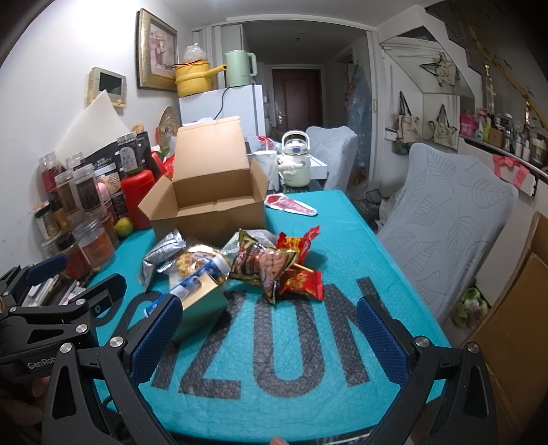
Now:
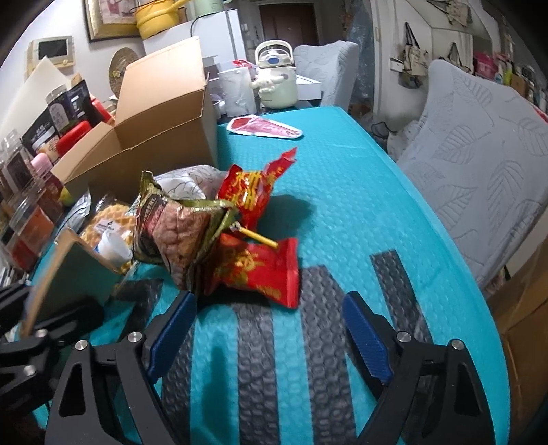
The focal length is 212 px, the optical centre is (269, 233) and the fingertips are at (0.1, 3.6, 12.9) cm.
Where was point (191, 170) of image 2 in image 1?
[262, 232]
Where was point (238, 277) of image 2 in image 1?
[298, 284]
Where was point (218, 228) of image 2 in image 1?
[291, 261]
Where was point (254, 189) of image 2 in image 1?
[298, 246]
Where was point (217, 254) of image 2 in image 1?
[286, 274]
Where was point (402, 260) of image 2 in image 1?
[372, 280]
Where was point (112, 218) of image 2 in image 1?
[205, 252]
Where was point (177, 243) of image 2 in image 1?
[272, 266]
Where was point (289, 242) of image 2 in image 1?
[317, 272]
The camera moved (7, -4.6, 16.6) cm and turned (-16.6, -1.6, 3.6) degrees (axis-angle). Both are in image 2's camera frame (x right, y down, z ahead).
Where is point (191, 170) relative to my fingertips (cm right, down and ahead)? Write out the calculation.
Same point in image 1: (262, 232)
Lens distortion: small
Corrected for the turn = (262, 232) rotated by (16.6, 1.6, -3.6) degrees = (266, 169)
Disparity in x = 266 - 191 = 75 px
Pixels from centre = 266 - 269 = -3 px
Depth = (focal length * move right - pixels from centre * move ahead) / disparity = (212 * 7 - (-3) * 16.6) / 75 = (1484 - (-49.8)) / 75 = 1533.8 / 75 = 20.5 cm
Right of the camera: about -8.1 cm
Down from the camera: about -6.6 cm
Offset = (right, down, depth) - fingertips = (-8.1, -6.6, 20.5) - (0.1, 3.6, 12.9) = (-8.2, -10.2, 7.6) cm
Between the fingers? no
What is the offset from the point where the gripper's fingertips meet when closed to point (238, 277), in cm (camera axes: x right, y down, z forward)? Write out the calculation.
Same point in image 1: (298, 284)
Lens distortion: small
Corrected for the turn = (298, 284) rotated by (16.6, 1.6, -3.6) degrees = (304, 220)
Disparity in x = 304 - 238 = 66 px
Pixels from centre = 304 - 269 = 35 px
Depth = (focal length * move right - pixels from centre * move ahead) / disparity = (212 * 7 - 35 * 16.6) / 66 = (1484 - 581) / 66 = 903 / 66 = 13.7 cm
Right of the camera = (x - centre x) * depth / focal length = (238 - 269) * 13.7 / 212 = -2.0 cm
Down from the camera = (y - centre y) * depth / focal length = (277 - 233) * 13.7 / 212 = 2.8 cm
Offset = (right, down, depth) - fingertips = (-2.0, 2.8, 13.7) - (0.1, 3.6, 12.9) = (-2.1, -0.8, 0.8) cm
Between the fingers? maybe
